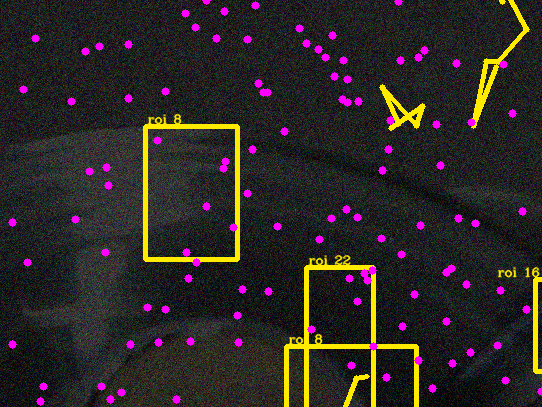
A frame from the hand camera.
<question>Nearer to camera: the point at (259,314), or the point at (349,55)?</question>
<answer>the point at (259,314)</answer>
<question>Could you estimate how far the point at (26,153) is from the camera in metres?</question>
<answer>0.232 meters</answer>
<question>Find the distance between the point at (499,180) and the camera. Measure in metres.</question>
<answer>0.445 meters</answer>
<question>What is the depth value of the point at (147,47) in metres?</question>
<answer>0.486 meters</answer>
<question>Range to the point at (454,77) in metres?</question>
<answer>0.496 meters</answer>
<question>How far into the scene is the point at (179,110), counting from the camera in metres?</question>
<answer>0.457 meters</answer>
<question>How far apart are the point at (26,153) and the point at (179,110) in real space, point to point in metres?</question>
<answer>0.227 meters</answer>
